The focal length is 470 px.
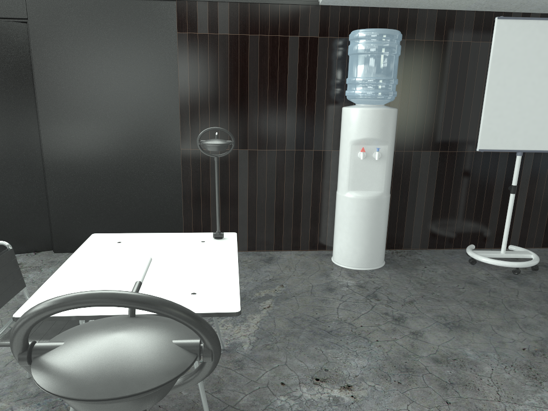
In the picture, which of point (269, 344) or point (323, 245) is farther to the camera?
point (323, 245)

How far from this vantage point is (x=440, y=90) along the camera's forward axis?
388 cm

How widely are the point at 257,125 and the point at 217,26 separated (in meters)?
0.81

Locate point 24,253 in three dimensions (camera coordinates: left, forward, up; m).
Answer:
(2.07, 3.94, -0.40)

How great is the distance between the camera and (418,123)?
393cm

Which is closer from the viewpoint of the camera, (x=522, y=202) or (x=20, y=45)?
(x=20, y=45)

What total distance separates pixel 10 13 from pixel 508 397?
4002 millimetres

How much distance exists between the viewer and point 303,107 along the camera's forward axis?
12.5 ft

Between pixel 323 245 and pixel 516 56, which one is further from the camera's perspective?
pixel 323 245

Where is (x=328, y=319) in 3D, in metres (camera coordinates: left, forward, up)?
(-0.34, 2.90, -0.70)

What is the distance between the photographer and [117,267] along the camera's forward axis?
1864 millimetres

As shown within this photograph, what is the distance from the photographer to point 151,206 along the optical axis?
3927 mm

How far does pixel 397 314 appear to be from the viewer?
2977mm

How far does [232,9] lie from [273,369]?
2.64 m

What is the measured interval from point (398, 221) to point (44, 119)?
3019 millimetres

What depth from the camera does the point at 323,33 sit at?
12.1 ft

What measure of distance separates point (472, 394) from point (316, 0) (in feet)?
9.53

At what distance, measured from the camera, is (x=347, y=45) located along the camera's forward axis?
12.3 ft

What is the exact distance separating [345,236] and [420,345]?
123cm

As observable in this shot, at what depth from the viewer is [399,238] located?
419 centimetres

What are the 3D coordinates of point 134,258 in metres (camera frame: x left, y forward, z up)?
(0.58, 1.97, -0.22)

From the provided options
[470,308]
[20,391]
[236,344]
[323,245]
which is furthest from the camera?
[323,245]

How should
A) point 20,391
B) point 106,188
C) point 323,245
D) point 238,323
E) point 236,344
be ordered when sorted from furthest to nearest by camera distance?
point 323,245 > point 106,188 > point 238,323 > point 236,344 > point 20,391
